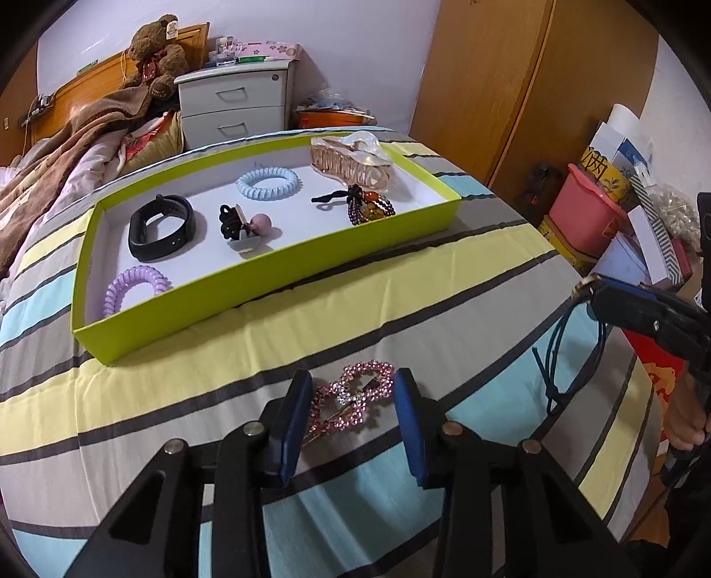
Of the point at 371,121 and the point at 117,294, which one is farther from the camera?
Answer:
the point at 371,121
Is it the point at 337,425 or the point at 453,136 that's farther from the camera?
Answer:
the point at 453,136
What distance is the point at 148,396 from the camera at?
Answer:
10.6 centimetres
